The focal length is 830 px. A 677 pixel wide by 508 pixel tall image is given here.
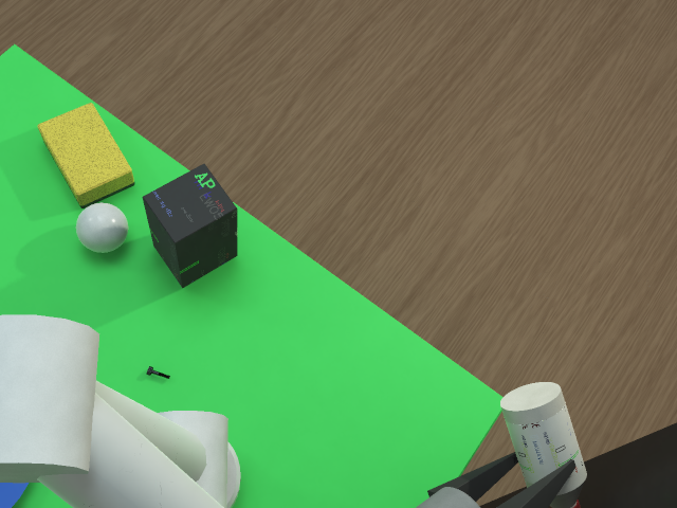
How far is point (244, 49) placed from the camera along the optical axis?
6.462ft

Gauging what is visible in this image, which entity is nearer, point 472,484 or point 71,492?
point 71,492

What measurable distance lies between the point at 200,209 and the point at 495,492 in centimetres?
102.5

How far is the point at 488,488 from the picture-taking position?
0.844 meters

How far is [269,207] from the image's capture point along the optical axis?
181.7 cm

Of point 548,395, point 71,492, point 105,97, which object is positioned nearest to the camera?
point 71,492

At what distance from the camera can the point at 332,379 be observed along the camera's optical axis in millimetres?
950

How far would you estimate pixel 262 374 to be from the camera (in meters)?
0.944

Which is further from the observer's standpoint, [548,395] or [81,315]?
[81,315]

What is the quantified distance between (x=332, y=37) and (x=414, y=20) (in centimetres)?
21.5

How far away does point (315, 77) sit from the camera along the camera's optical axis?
1.961 meters

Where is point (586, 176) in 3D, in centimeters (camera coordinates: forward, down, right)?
(194.0, -18.3, 58.4)

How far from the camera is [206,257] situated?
36.97 inches

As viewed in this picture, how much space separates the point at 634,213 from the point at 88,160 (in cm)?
135.3

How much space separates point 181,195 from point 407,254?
3.244ft

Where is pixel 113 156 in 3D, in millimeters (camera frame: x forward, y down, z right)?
(987, -115, -263)

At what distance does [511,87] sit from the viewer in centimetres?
201.4
